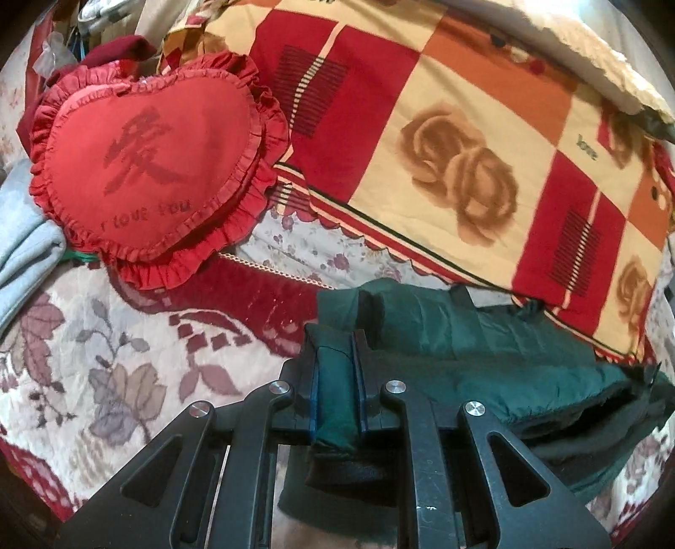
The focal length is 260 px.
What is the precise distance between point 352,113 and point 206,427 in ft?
1.229

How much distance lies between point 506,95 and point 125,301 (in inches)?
25.07

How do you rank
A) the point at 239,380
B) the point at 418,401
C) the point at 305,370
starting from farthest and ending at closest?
the point at 239,380, the point at 305,370, the point at 418,401

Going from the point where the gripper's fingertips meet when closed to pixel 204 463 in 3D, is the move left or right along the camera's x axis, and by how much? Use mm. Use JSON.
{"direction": "left", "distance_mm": 36}

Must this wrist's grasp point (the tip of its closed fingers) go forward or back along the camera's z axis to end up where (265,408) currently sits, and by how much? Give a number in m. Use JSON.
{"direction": "back", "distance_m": 0.060}

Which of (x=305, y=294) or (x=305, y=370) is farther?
(x=305, y=294)

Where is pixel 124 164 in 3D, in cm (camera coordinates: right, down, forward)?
(-27.5, -14.7, 23.5)

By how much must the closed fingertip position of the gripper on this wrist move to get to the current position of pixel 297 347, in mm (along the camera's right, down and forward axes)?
(-43, 47, 165)

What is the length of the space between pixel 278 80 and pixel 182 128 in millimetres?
159

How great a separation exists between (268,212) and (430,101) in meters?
0.291

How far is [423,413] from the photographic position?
0.067 m

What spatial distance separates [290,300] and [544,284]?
16.02 inches

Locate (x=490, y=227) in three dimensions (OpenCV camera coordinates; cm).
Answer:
(22.7, -7.2, 32.7)

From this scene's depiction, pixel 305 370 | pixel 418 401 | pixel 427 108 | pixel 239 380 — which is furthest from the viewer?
pixel 427 108

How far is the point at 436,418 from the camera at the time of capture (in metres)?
0.068

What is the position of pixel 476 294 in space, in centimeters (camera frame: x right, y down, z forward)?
(21.5, 2.7, 35.3)

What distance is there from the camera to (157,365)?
0.836ft

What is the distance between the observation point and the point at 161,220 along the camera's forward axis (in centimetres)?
28.2

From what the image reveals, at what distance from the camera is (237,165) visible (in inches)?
12.68

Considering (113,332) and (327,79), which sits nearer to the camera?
(113,332)

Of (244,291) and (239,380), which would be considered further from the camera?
(244,291)

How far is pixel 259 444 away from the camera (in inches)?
2.22

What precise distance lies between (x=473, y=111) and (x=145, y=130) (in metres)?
0.460

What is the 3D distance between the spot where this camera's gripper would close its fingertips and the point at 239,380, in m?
0.181

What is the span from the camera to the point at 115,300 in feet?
0.893

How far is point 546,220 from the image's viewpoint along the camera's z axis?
0.308m

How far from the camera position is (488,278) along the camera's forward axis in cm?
33.3
